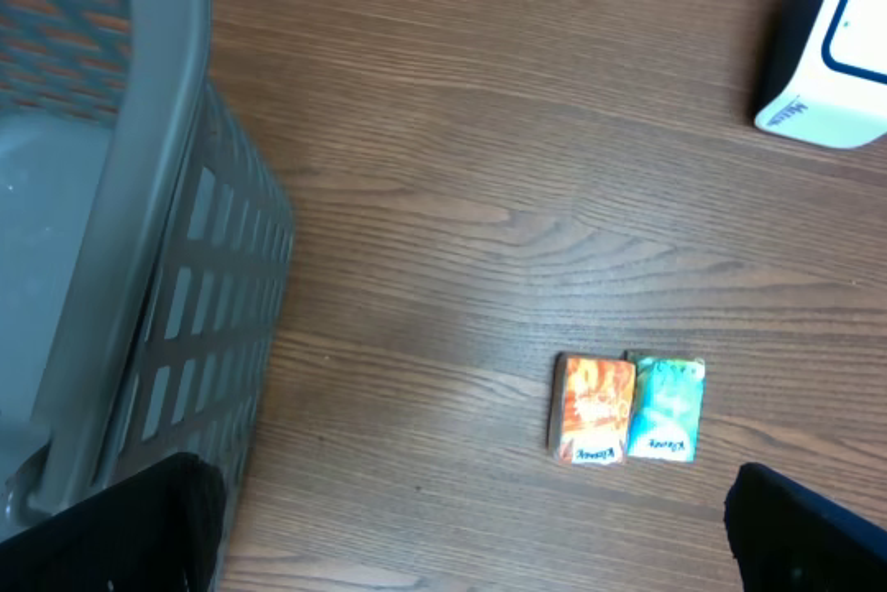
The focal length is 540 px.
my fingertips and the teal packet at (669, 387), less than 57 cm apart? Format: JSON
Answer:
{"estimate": true}
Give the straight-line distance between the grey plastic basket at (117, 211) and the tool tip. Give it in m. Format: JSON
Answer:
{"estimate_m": 0.094}
